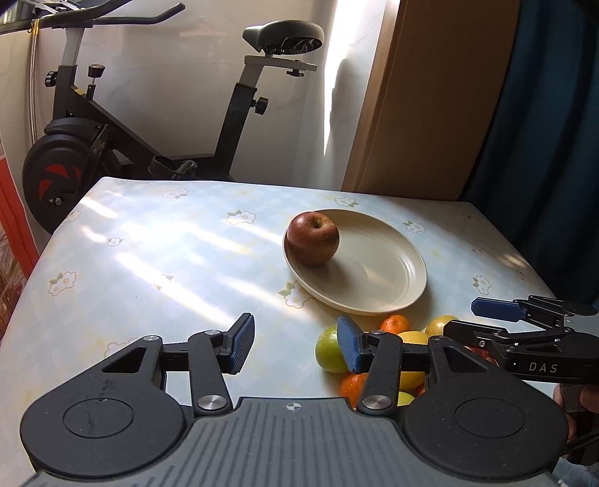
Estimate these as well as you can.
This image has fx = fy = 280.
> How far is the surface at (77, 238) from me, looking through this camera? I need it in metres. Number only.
0.327
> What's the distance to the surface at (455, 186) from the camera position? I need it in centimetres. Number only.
61.9
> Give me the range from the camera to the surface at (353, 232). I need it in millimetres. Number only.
423
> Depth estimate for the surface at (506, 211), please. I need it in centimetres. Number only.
57.0
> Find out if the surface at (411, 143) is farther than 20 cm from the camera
yes
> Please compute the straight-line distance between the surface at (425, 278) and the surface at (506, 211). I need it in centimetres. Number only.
46.6
